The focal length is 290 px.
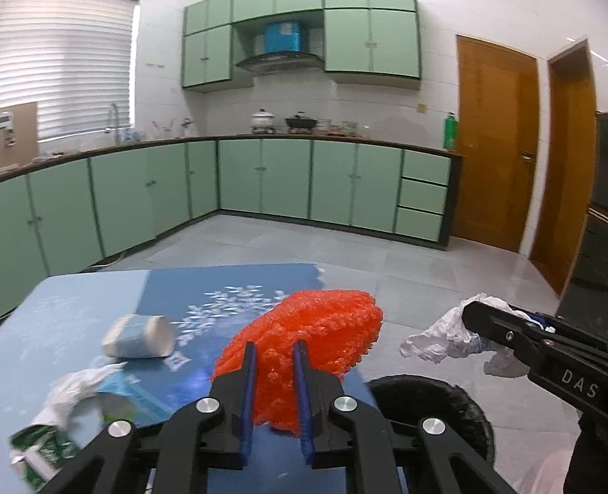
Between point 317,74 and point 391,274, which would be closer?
point 391,274

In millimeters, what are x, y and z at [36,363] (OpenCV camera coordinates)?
(-355, 148, 237)

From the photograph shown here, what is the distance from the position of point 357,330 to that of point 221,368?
68 millimetres

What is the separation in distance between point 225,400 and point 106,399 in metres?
0.213

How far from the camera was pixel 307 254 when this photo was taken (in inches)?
74.73

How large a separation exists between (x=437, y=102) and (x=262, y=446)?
280.5 cm

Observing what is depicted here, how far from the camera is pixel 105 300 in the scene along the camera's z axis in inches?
15.59

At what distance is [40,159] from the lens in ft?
3.535

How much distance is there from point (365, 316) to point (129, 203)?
1.991 metres

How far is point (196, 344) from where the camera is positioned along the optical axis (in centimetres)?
33.3

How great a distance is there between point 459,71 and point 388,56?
782mm

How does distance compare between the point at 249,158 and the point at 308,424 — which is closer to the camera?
the point at 308,424

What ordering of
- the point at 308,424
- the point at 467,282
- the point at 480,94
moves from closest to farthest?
the point at 308,424 < the point at 467,282 < the point at 480,94

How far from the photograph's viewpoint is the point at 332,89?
248.0 centimetres

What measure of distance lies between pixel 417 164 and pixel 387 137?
2.062ft

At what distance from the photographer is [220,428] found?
0.213 feet

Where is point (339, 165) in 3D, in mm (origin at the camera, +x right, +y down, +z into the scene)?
(283, -645, 2210)

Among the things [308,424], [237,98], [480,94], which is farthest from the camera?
[237,98]

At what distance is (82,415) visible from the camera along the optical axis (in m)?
0.195

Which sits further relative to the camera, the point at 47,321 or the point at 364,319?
the point at 47,321

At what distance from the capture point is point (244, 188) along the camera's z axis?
8.412 ft

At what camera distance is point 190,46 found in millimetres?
2301

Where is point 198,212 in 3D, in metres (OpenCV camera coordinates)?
(-0.926, -0.315, 2.427)
